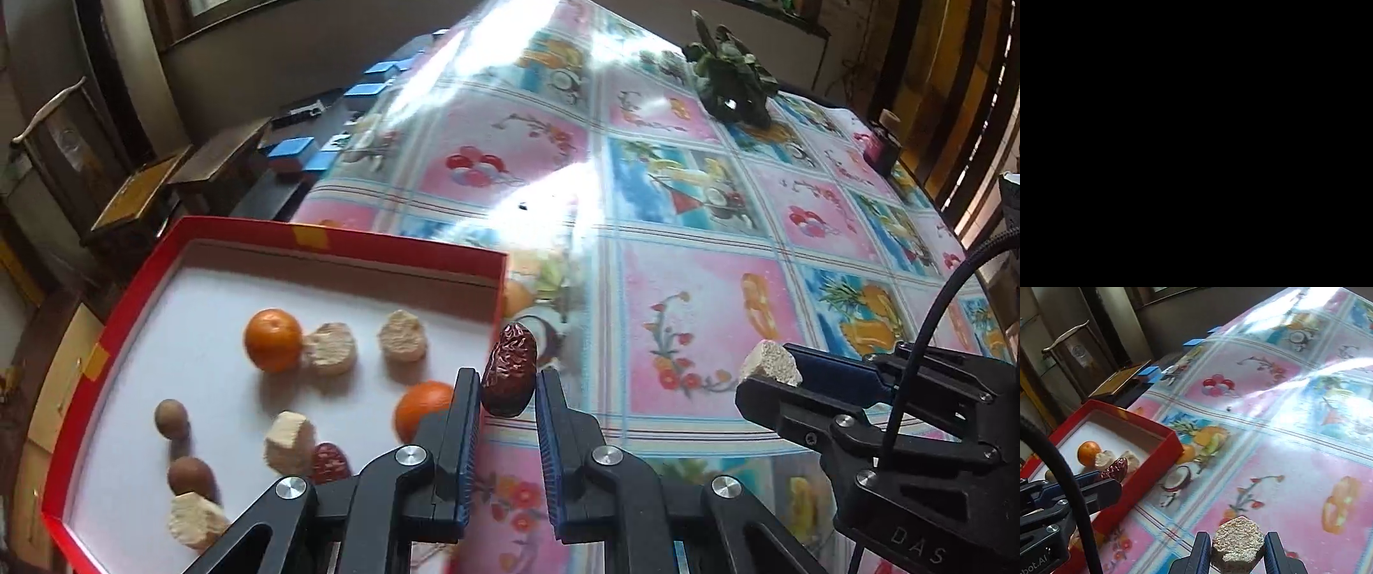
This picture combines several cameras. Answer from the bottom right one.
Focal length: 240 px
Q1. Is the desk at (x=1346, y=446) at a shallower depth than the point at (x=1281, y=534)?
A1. no

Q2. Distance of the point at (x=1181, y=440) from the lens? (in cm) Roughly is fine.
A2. Roughly 28 cm from the viewpoint.

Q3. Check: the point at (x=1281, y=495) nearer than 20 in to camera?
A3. yes

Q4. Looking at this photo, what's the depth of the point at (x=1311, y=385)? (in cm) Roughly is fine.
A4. The point at (x=1311, y=385) sits about 28 cm away.

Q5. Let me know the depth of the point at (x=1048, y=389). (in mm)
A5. It's roughly 1678 mm from the lens.

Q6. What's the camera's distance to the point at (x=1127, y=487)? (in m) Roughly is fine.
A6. Approximately 0.21 m.

